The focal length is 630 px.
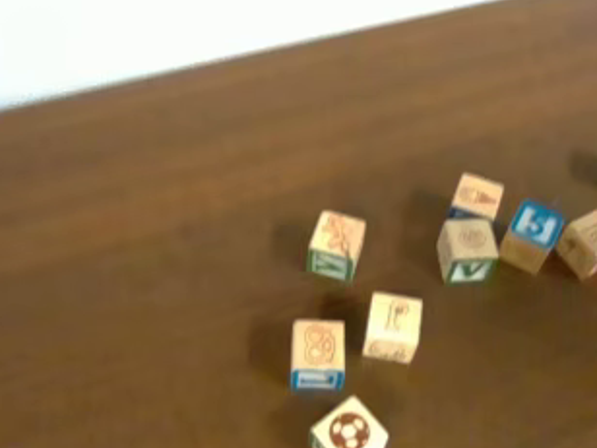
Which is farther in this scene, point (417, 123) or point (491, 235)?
point (417, 123)

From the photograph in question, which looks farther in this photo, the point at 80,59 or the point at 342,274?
the point at 80,59

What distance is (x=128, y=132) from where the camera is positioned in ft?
1.63

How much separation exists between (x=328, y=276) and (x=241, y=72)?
21.2 centimetres

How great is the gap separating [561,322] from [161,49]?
36.7 cm

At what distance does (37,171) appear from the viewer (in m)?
0.47

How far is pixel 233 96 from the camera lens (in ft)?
1.71

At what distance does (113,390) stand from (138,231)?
4.51 inches

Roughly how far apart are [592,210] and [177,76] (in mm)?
345

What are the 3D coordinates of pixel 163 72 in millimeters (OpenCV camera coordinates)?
(-109, -123, 536)

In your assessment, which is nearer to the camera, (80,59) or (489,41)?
(80,59)

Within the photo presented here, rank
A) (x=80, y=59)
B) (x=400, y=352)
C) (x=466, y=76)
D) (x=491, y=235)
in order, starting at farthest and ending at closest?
(x=466, y=76) > (x=80, y=59) > (x=491, y=235) > (x=400, y=352)

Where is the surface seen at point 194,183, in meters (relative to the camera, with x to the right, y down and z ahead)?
(-0.074, -0.029, 0.467)

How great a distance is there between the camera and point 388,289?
1.360 feet

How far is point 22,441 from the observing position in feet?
1.17

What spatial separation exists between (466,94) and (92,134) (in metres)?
0.30

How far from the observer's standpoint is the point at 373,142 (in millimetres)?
493

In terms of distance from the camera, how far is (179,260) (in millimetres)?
428

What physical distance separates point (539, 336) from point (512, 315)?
22 millimetres

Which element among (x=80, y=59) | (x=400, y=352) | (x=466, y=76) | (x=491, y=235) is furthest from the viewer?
(x=466, y=76)

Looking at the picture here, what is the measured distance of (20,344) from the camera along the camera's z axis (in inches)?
15.40

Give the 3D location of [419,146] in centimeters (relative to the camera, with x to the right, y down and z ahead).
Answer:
(9.5, -6.0, 49.1)

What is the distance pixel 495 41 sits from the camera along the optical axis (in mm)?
568
